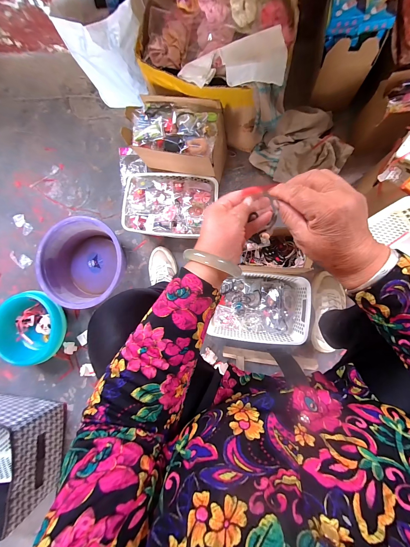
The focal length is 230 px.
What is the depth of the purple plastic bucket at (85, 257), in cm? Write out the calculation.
Endpoints: (79, 215), (79, 309)
True span ≈ 31.2 cm
Apparent span = 309 − 215 = 94 px
Distance = focal length × true span ÷ apparent span = 230 × 31.2 ÷ 94 = 76.3 cm
